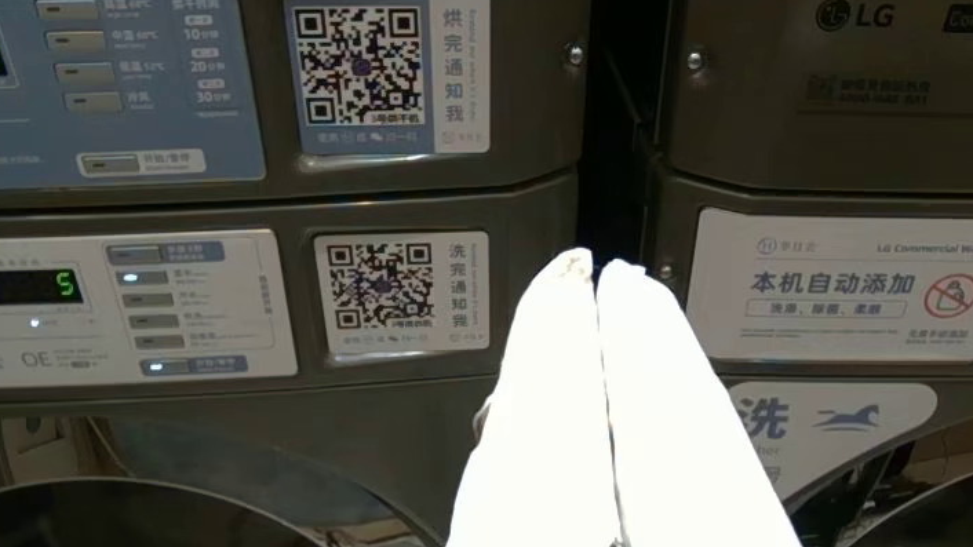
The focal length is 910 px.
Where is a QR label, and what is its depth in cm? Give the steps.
Position in the image: (404, 281)
Endpoints: (322, 299), (486, 290)
Size in pixels = sqrt((486 - 322)^2 + (299 - 290)^2) = 164 px
Real size: about 9.9 cm
Depth = focal length * real size / size in pixels = 910 * 9.9 / 164 = 54.9 cm
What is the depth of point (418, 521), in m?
0.681
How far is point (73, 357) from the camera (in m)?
0.548
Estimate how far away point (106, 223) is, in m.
0.495
